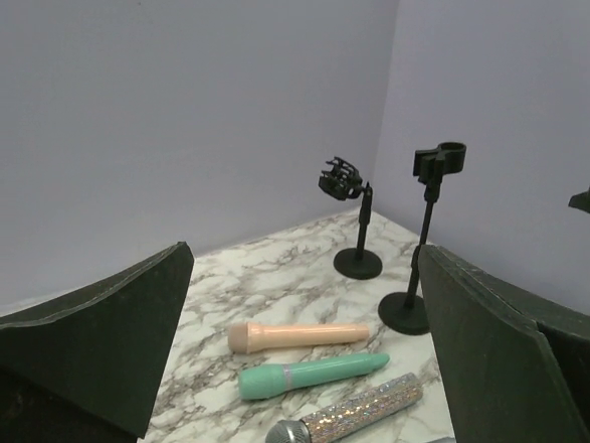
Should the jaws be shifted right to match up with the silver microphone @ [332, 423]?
Yep
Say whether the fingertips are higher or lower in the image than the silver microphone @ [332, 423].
Higher
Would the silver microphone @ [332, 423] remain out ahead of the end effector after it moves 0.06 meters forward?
Nope
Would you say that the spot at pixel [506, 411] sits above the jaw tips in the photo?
Nope
